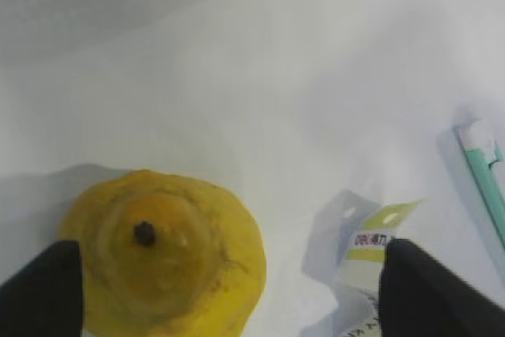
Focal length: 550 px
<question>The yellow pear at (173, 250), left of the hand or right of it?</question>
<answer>Left.</answer>
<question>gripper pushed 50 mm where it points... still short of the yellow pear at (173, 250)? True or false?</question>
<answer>False.</answer>
